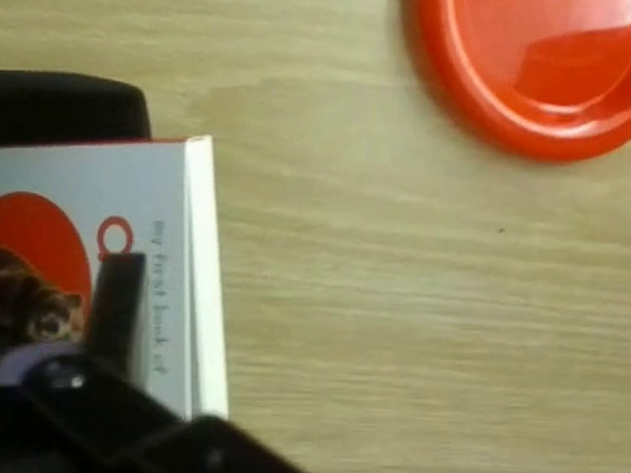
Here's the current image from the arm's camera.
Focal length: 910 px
How far into the scene is the spot at (261, 14), counting from the camera? Give it in mm.
approx. 357 millimetres
Tell me which of the spot at (605, 457) and the spot at (415, 54) is more distant from the lens.
the spot at (605, 457)
does the spot at (200, 82) sit further than 170 millimetres away from the lens
yes
Tell me how far into the scene the spot at (315, 449) sits, measured from the camera. Give it in mm.
approx. 388 millimetres
Straight-line distance, the spot at (605, 457) to the spot at (151, 50)? Give it in mm.
approx. 281 millimetres
